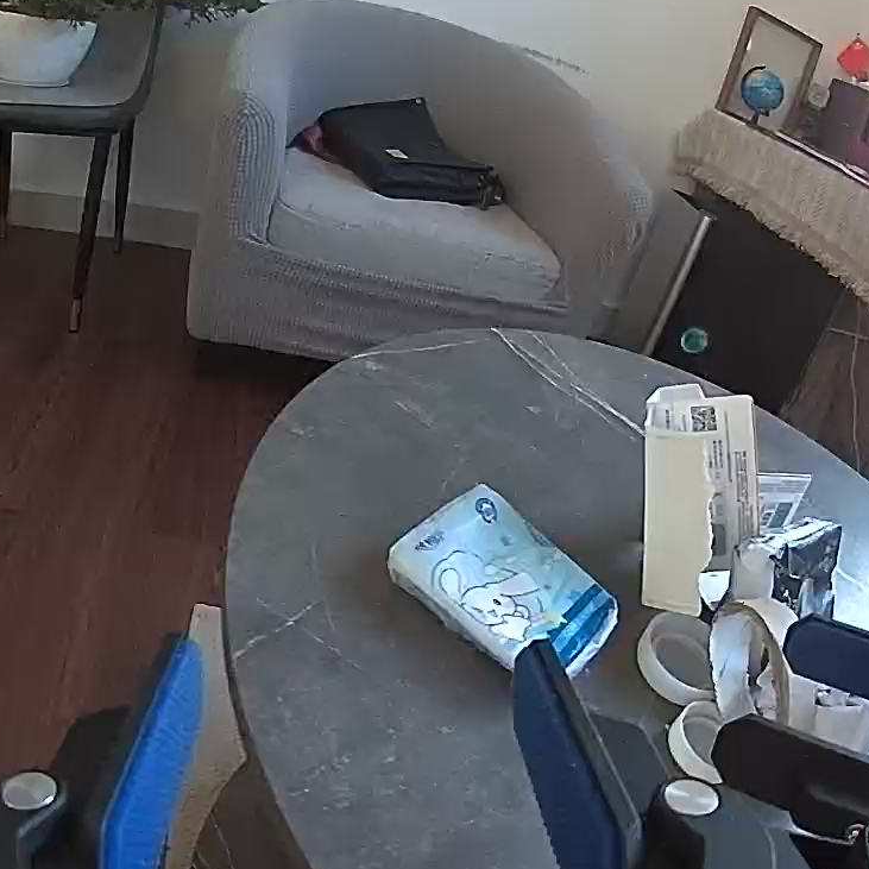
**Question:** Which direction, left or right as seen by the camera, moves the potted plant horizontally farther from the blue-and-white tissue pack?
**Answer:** Left.

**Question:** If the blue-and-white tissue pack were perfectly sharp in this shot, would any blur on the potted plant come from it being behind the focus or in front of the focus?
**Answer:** Behind the focus.

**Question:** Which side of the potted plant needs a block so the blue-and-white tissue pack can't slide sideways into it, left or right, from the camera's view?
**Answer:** Right.

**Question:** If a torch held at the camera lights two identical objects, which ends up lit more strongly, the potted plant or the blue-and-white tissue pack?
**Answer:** The blue-and-white tissue pack.

